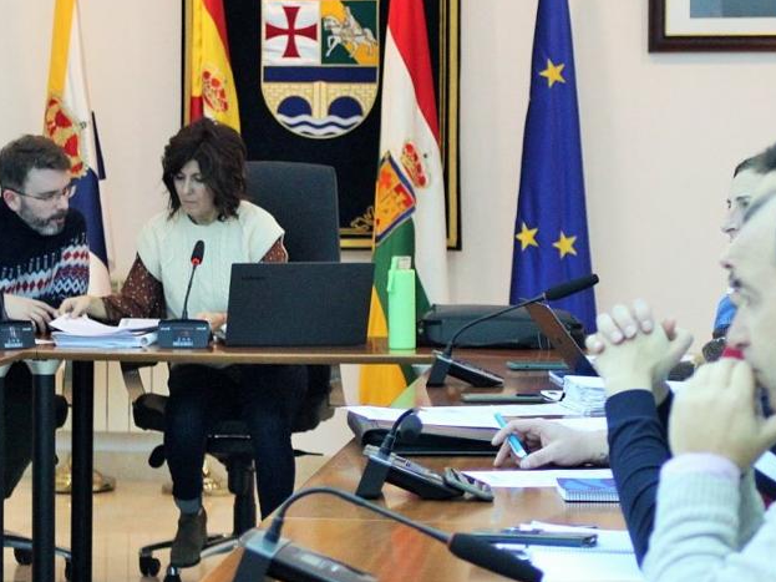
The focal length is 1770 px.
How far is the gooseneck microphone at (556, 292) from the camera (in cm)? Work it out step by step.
Edge pixels: (426, 385), (596, 274)
Physical size across the line of sight ≈ 41.4 cm
Size in pixels = √((596 - 426)² + (385 - 274)²) = 203 px
Distance from the camera = focal length × physical size / size in pixels = 1770 × 41.4 / 203 = 361.0 cm
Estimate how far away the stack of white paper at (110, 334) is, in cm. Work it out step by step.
Edge pixels: (50, 332), (155, 336)
Physical size across the line of sight ≈ 26.5 cm
Size in pixels = √((155 - 50)² + (336 - 332)²) = 105 px
Distance from the camera = focal length × physical size / size in pixels = 1770 × 26.5 / 105 = 446.7 cm
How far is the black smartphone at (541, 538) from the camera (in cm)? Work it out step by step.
Edge pixels: (473, 536), (597, 539)
Physical size across the line of sight ≈ 14.4 cm
Size in pixels = √((597 - 473)² + (539 - 536)²) = 124 px
Distance from the camera = focal length × physical size / size in pixels = 1770 × 14.4 / 124 = 205.5 cm
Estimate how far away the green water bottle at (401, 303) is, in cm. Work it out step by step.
Edge pixels: (401, 255), (401, 352)
Physical size across the line of sight ≈ 23.6 cm
Size in pixels = 352 - 255 = 97 px
Distance from the camera = focal length × physical size / size in pixels = 1770 × 23.6 / 97 = 430.6 cm
